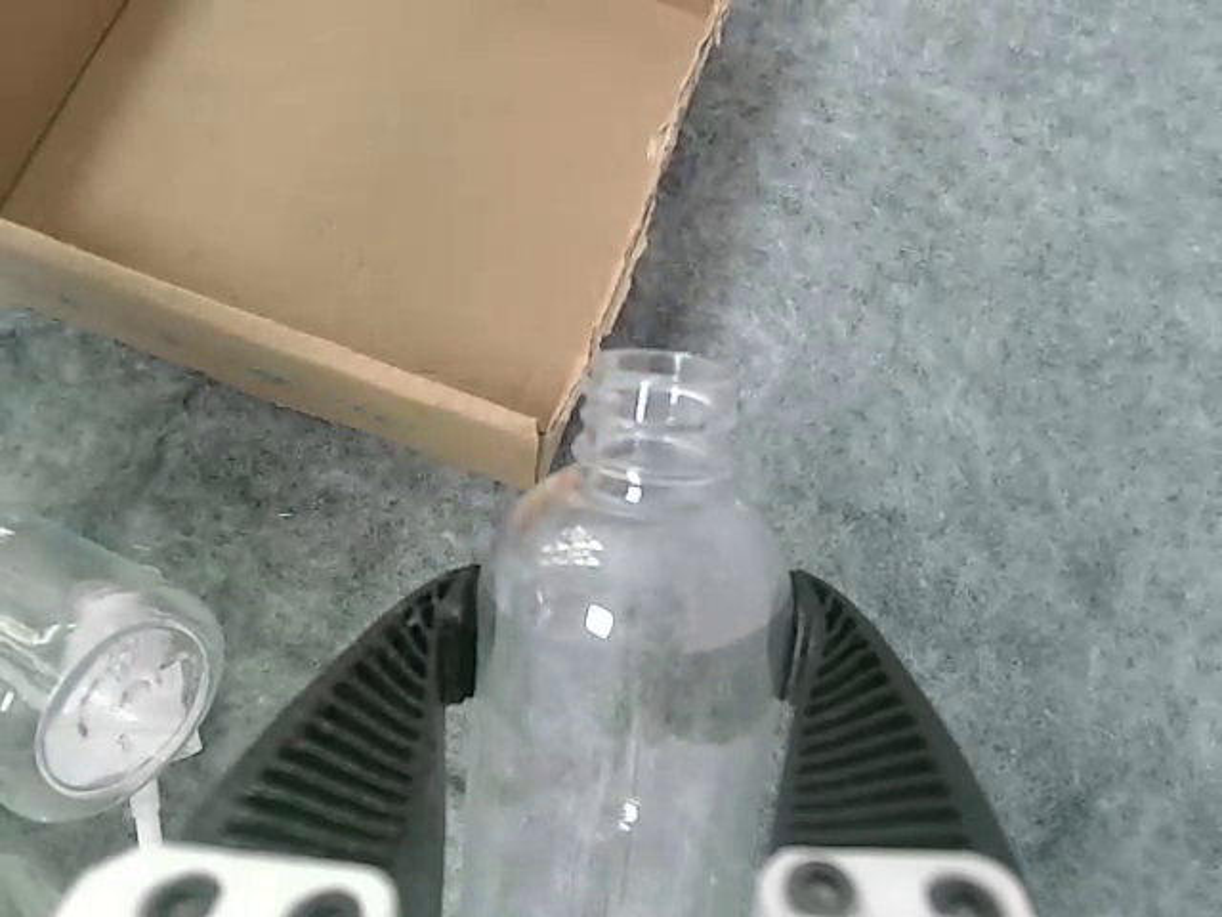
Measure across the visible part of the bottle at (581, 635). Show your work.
Real span ≈ 4.1 cm
Opposite edges: (479, 627), (770, 650)
Apparent span = √((770 - 479)² + (650 - 627)²) = 292 px
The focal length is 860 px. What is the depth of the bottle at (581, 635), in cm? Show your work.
Distance = focal length × real span / apparent span = 860 × 4.1 / 292 = 12.1 cm
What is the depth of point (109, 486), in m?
0.200
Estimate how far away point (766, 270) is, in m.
0.229
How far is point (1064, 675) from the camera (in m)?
0.208
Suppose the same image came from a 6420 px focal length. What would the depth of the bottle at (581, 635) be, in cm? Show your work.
Distance = focal length × real span / apparent span = 6420 × 4.1 / 292 = 90.1 cm
